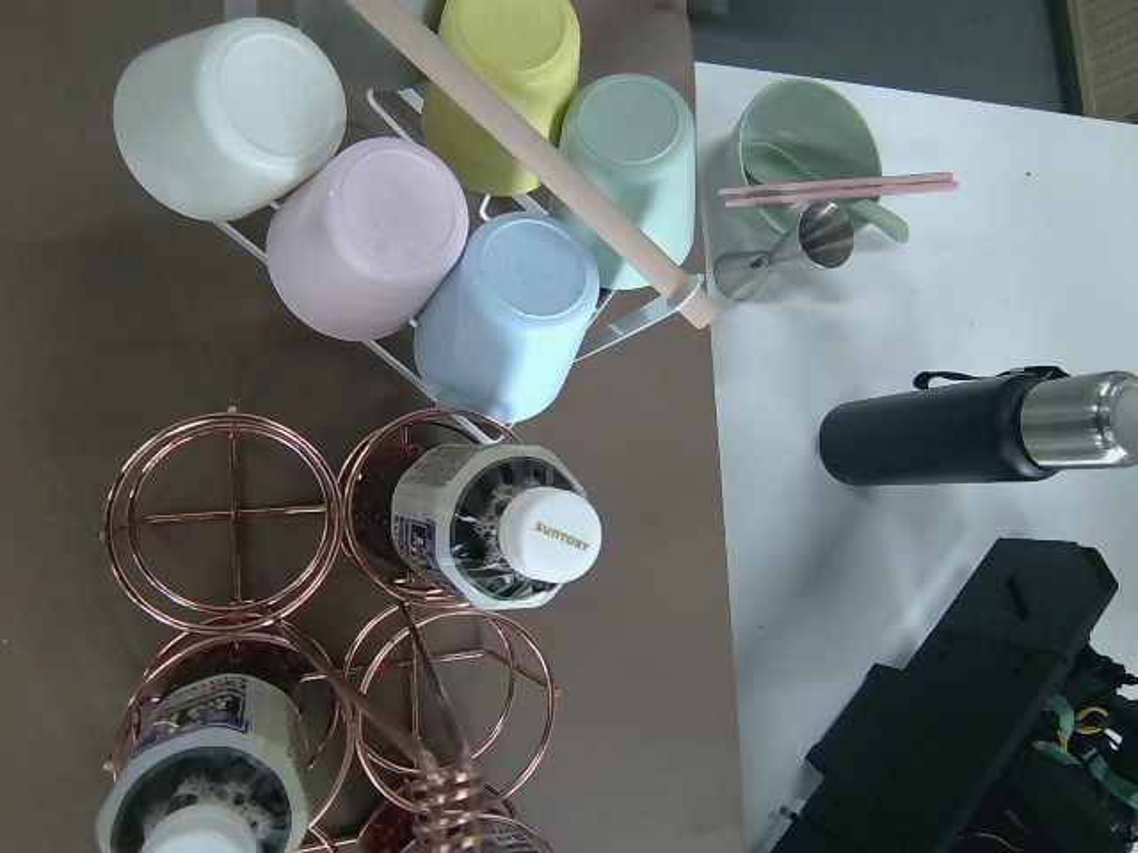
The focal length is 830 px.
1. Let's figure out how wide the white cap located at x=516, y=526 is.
~3.4 centimeters.
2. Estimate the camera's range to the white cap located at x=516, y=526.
~26.5 centimeters.
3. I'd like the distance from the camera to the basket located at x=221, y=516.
~42.8 centimeters.
